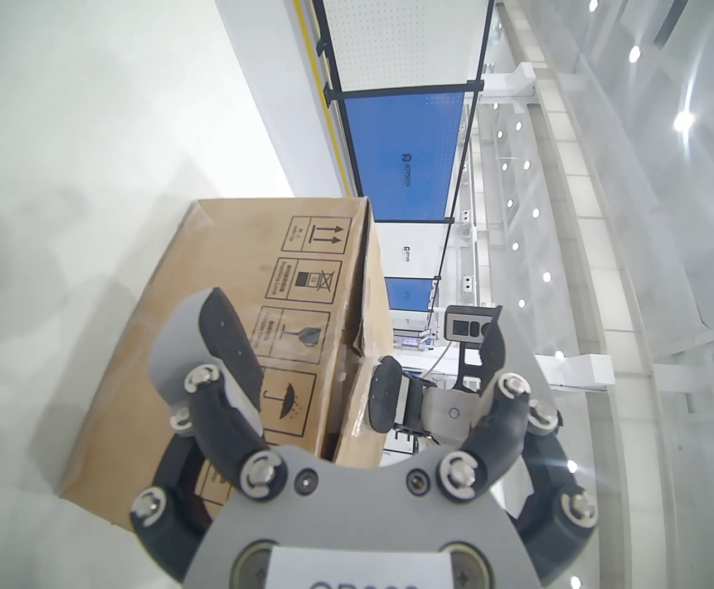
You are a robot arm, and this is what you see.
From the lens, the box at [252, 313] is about 17.6 centimetres away.
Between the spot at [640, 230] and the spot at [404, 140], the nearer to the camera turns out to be the spot at [404, 140].
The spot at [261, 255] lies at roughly 19.7 centimetres from the camera.
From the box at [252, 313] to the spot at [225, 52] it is 28.3 centimetres.
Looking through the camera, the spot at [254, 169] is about 32.1 centimetres away.
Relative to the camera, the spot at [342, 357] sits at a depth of 16.6 centimetres.
